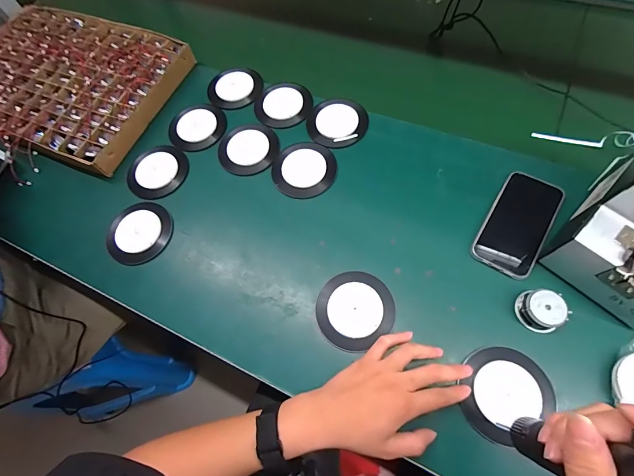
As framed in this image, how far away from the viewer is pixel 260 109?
56.2cm

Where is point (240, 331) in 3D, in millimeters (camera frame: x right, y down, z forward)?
(-101, 124, 426)

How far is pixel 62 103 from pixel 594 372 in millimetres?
874

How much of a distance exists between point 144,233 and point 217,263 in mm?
129

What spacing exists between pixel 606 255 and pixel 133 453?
0.54 meters

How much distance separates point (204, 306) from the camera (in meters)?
0.45

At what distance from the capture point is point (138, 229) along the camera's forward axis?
1.597ft

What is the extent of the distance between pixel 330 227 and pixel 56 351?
1.968ft

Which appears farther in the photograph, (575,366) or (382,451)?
(575,366)

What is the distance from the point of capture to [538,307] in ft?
1.22

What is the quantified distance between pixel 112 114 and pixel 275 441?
56.4cm

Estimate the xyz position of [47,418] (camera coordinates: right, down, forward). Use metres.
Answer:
(-1.199, 0.800, 1.431)

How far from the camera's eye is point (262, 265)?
0.45 metres

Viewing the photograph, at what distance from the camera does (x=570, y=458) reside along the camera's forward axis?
18.7cm

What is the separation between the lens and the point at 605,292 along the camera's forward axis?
1.212 ft

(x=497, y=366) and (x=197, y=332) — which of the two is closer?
(x=497, y=366)

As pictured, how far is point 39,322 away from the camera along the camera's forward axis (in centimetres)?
60.0

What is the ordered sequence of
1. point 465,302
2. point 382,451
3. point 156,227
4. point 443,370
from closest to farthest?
point 382,451
point 443,370
point 465,302
point 156,227

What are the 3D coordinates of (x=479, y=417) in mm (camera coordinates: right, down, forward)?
(179, 198, 356)

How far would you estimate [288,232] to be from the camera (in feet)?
1.54

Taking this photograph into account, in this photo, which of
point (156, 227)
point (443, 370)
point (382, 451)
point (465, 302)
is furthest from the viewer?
point (156, 227)

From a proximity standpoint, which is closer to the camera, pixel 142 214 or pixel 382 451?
pixel 382 451

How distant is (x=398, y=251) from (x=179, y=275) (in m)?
0.32
